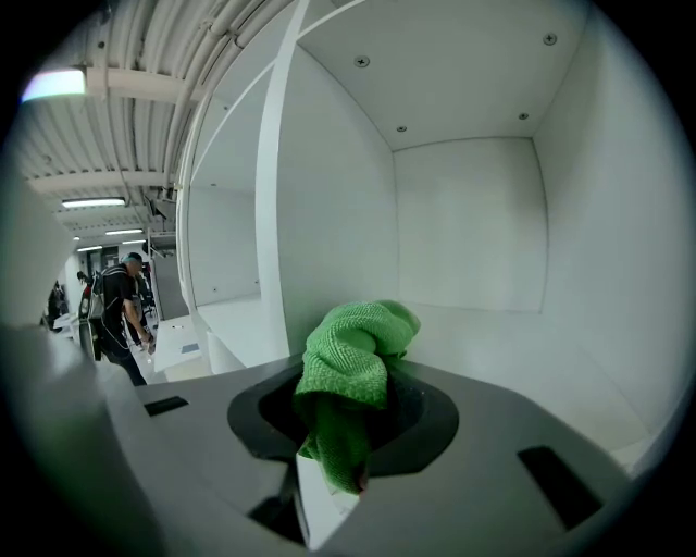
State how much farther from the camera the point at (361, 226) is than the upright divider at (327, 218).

by 1.8 inches

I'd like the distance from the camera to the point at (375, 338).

The depth is 3.7 inches.

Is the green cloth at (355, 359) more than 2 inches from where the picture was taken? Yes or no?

Yes

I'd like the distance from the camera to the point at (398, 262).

Depth: 11.2 inches.

